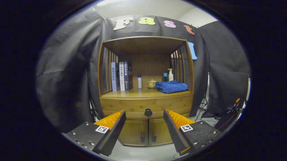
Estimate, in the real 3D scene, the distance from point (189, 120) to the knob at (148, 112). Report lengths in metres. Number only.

0.282

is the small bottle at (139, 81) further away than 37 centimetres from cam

yes

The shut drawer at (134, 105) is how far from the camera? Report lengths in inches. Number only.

14.0

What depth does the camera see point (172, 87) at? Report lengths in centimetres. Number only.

39.5

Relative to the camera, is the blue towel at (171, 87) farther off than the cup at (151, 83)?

no

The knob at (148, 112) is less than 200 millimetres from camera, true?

no

